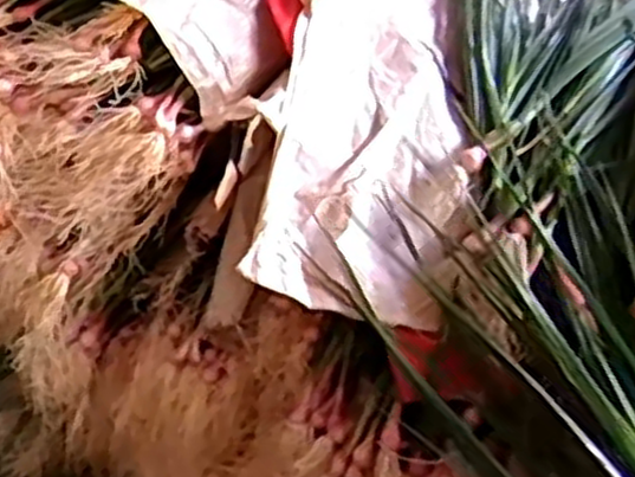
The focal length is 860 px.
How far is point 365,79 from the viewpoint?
0.734m

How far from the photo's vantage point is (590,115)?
0.720 metres

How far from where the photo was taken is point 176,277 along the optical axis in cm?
74.4

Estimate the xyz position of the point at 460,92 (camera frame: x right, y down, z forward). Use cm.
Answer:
(12.3, -12.7, 76.4)

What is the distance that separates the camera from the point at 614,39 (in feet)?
2.491

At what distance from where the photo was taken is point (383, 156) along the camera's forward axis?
70.6 centimetres

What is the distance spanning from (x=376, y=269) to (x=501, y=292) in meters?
0.090

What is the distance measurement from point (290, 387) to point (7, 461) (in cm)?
35.5

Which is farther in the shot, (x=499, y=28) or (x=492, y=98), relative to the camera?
(x=499, y=28)

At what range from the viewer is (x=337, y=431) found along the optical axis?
25.55 inches

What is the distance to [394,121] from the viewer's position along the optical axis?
709 mm

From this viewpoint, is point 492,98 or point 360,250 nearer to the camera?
point 360,250

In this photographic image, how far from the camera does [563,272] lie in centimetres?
61.8

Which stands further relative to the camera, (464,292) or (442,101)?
(442,101)

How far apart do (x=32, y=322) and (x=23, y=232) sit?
7.3 centimetres

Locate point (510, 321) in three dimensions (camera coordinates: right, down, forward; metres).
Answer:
(0.123, 0.052, 0.600)

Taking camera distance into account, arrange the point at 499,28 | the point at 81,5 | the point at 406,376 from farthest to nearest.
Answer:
the point at 499,28, the point at 81,5, the point at 406,376

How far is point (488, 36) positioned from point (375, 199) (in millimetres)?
233

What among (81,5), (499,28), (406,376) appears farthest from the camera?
(499,28)

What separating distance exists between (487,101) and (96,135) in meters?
0.323

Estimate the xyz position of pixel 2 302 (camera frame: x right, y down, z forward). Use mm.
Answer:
(-262, 55, 702)

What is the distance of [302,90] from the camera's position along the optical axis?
69.6 cm

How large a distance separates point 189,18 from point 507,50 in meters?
0.296
